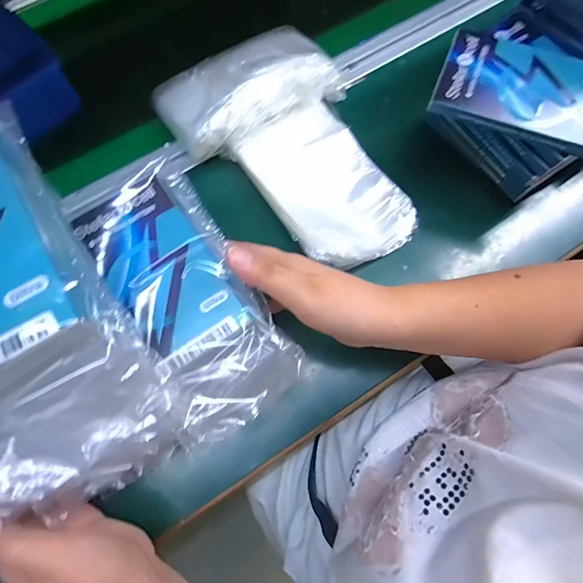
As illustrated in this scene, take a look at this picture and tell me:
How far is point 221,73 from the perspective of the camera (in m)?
0.379

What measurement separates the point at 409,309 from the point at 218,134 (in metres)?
0.247

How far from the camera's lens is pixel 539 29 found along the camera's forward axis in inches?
12.86

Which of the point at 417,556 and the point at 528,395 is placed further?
the point at 528,395

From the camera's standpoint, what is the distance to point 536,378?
0.773 ft

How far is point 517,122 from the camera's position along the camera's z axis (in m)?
0.283

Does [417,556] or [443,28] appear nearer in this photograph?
[417,556]

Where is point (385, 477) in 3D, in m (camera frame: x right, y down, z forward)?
(0.077, 0.153, 0.296)

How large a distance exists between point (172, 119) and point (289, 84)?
0.414ft

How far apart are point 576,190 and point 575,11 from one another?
159mm

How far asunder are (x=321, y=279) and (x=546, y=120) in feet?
0.731

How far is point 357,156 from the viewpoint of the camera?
36.9 centimetres

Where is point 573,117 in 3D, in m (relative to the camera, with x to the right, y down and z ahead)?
(0.222, -0.137, 0.284)

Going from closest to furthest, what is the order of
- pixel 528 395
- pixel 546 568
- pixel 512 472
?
pixel 546 568 < pixel 512 472 < pixel 528 395

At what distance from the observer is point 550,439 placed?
0.187 metres

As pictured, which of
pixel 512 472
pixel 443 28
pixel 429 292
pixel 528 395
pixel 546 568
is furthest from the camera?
pixel 443 28

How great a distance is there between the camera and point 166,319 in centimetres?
23.3

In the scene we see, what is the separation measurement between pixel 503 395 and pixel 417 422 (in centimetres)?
9.4

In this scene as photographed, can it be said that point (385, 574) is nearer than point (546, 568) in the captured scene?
No

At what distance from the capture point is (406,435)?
31.3 cm

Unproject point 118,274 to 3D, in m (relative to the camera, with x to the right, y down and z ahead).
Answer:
(-0.115, -0.011, 0.239)

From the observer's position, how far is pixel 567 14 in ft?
0.997

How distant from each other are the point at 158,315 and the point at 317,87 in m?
0.295
